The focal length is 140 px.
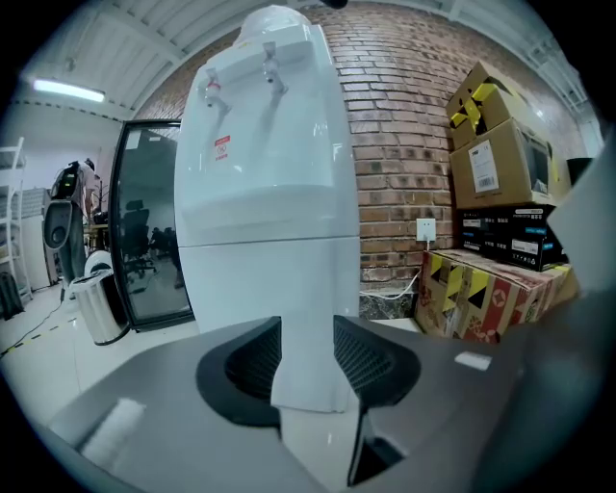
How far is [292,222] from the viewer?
16.1 cm

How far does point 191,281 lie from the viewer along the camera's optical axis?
0.213 m

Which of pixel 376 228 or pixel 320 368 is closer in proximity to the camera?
pixel 320 368

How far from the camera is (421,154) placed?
43.6cm

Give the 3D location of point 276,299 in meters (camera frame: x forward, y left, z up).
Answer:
(0.187, 0.041, -0.074)

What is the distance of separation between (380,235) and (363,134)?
41.5 centimetres

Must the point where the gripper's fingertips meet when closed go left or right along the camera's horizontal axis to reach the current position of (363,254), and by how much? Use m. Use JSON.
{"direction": "right", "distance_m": 0.214}

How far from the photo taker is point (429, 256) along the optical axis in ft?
1.361

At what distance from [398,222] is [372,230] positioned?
112 millimetres

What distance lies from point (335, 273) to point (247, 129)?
0.848 ft

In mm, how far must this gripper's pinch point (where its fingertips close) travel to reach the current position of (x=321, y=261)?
68

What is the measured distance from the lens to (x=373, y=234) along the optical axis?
1.735 feet

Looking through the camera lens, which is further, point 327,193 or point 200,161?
point 200,161

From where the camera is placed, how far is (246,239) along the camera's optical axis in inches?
6.97

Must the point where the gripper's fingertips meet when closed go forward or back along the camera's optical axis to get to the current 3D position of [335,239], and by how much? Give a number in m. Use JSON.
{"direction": "forward", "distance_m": 0.050}

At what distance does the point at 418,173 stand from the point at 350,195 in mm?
544

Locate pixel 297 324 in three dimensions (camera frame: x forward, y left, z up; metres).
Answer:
(0.187, 0.013, -0.111)

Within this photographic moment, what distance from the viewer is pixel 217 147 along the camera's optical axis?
201 mm

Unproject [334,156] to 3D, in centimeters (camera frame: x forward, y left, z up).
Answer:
(14.9, -3.1, 10.2)

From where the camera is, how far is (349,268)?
0.540 ft

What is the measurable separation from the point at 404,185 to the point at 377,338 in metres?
0.606

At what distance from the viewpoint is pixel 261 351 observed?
68 millimetres

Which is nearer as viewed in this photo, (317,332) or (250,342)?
(250,342)

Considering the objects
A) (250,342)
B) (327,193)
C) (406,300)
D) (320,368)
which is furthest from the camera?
(406,300)

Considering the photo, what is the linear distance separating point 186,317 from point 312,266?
2.578ft

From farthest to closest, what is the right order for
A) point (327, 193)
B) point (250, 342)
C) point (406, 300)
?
1. point (406, 300)
2. point (327, 193)
3. point (250, 342)

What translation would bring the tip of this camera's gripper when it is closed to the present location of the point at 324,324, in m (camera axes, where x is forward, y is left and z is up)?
(0.070, -0.016, -0.053)
